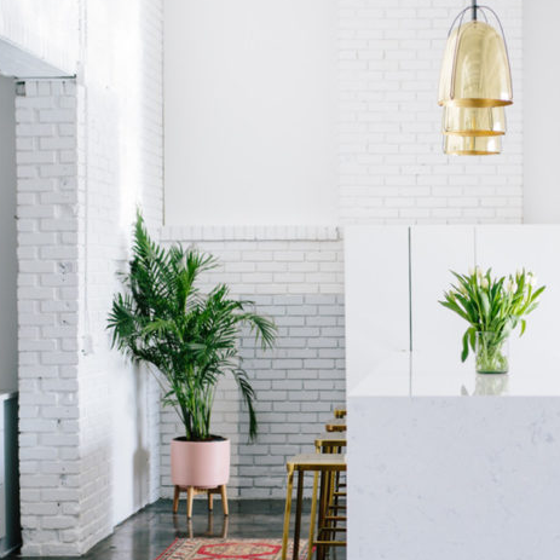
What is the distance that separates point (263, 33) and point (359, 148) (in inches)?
45.4

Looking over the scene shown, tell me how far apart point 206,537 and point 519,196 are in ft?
11.7

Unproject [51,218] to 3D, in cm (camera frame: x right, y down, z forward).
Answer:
(-132, -36, 728)

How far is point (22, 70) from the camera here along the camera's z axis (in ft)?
23.2

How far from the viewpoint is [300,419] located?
377 inches

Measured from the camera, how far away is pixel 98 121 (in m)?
7.77

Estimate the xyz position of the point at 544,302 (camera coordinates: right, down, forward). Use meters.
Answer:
(1.79, 0.16, 8.70)

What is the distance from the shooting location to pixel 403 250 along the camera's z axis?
8732mm

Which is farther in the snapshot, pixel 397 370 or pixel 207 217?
pixel 207 217

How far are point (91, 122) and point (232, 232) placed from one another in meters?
2.22

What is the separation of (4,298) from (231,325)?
167 centimetres

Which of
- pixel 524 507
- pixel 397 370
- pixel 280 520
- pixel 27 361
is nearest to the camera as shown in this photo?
pixel 524 507

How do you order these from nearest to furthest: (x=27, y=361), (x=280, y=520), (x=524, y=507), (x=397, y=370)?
(x=524, y=507) → (x=397, y=370) → (x=27, y=361) → (x=280, y=520)

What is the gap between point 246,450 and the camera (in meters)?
9.60

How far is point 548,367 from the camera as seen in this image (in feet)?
20.0

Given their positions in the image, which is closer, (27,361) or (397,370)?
(397,370)

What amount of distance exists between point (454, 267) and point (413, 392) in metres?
3.95

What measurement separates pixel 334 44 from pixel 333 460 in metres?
4.96

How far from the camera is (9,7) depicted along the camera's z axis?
20.5ft

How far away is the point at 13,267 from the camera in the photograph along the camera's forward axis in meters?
7.78

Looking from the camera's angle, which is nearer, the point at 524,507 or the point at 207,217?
the point at 524,507

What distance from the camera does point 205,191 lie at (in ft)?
32.0

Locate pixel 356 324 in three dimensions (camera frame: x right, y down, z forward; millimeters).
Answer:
(523, 308, 8742)
